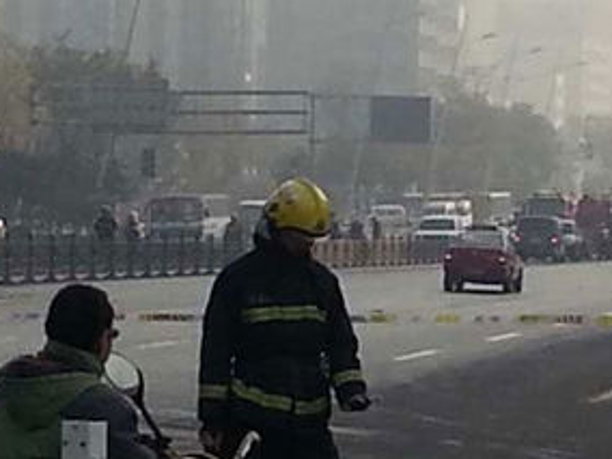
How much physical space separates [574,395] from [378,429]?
5607mm

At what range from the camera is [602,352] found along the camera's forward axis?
116ft

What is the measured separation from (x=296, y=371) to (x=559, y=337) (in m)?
28.9

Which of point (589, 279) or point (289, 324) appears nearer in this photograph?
point (289, 324)

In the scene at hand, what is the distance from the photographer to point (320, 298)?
10230 mm

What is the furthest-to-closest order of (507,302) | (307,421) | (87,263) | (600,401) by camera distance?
(87,263)
(507,302)
(600,401)
(307,421)

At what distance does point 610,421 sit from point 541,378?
5603 mm

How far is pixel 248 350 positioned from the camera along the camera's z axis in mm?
10176

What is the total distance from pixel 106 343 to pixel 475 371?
2237 cm

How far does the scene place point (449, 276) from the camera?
58.3 metres

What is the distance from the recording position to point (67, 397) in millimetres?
6766

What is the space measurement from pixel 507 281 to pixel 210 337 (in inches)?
1904

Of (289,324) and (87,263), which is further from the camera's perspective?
(87,263)

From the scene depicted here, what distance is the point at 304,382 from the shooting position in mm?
10142

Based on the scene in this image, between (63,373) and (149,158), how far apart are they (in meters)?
68.8

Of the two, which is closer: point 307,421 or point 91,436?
point 91,436

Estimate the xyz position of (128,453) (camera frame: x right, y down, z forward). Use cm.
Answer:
(-44, 55, 652)

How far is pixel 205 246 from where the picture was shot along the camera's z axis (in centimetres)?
7213

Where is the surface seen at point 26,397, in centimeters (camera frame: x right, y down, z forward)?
(-72, 43, 684)

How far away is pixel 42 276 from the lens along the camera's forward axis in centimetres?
5978

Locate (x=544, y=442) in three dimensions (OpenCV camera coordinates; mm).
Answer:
(1898, 1700, 20942)

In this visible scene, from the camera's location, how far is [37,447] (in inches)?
267

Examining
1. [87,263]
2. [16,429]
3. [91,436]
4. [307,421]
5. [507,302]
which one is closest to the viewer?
[91,436]
